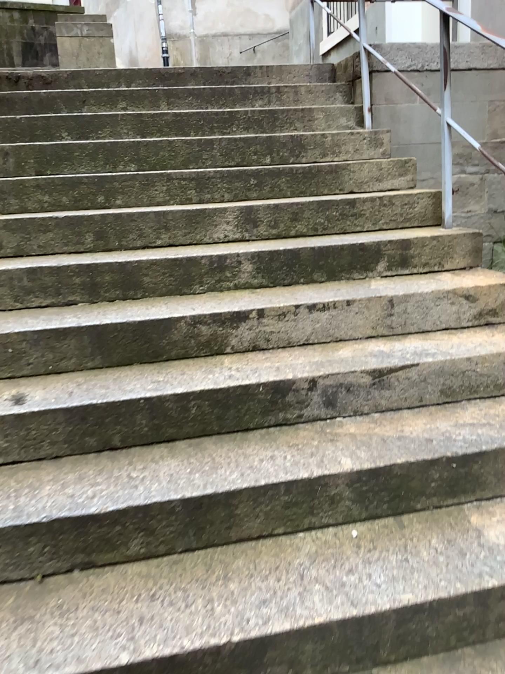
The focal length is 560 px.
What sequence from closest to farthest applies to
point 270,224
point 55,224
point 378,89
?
1. point 55,224
2. point 270,224
3. point 378,89

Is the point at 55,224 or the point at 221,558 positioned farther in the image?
the point at 55,224

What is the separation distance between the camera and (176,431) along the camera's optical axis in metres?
1.75

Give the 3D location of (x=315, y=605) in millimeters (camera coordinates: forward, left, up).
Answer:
(1290, -147, -631)

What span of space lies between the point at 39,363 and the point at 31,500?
21.9 inches

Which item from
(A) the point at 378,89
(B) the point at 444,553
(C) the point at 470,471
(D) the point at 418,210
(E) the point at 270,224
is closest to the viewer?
(B) the point at 444,553

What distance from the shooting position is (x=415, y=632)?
1317 millimetres

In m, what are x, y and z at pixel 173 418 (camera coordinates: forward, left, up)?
(1.74, 0.24, -0.27)

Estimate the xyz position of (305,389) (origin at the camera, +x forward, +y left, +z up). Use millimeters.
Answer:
(1812, -173, -193)

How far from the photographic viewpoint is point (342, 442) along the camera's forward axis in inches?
67.1

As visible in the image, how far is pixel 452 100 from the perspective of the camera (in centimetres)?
368

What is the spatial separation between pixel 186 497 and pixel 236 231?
1.41 meters

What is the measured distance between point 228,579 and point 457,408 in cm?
96

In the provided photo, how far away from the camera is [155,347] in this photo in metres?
1.99

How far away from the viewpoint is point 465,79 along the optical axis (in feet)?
11.9

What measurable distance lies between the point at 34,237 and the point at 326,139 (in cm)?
179

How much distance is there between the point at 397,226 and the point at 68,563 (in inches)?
83.8

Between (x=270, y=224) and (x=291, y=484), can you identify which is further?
(x=270, y=224)

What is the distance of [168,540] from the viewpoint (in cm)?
149

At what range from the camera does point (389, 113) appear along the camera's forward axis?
3.55 metres

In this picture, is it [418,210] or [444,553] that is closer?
[444,553]

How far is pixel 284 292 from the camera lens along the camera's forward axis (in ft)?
7.07

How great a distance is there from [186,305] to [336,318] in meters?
0.56
